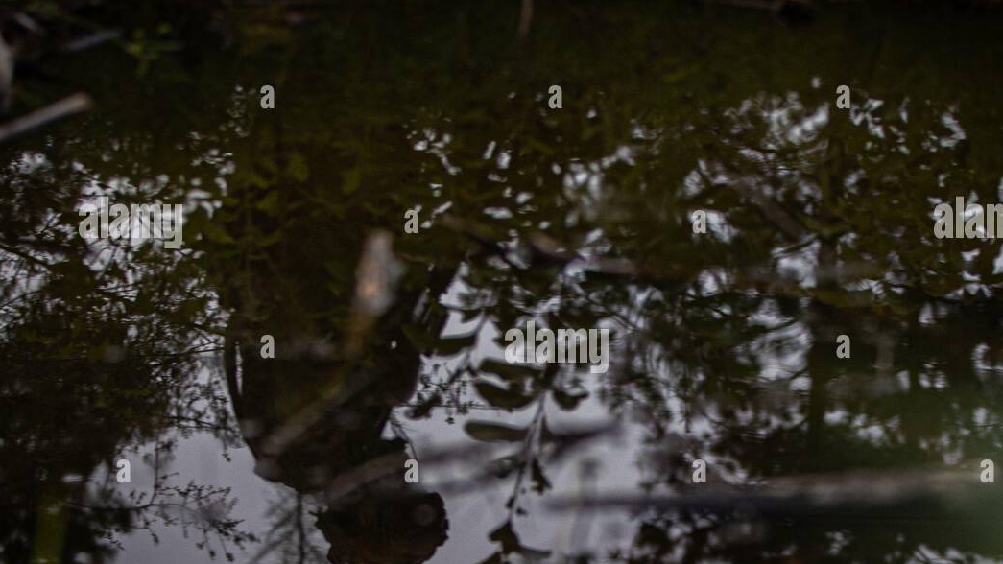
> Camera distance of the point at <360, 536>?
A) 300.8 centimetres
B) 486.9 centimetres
A) 300.8 centimetres
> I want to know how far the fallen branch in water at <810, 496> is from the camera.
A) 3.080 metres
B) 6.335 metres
A) 3.080 metres
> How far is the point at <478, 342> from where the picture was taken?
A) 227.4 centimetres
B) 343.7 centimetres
B) 343.7 centimetres
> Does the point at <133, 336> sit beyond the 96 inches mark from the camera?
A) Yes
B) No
A) Yes
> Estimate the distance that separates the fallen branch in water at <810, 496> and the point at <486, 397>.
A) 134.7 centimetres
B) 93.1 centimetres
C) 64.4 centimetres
C) 64.4 centimetres
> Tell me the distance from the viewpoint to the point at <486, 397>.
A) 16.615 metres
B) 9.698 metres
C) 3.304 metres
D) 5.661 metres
C) 3.304 metres
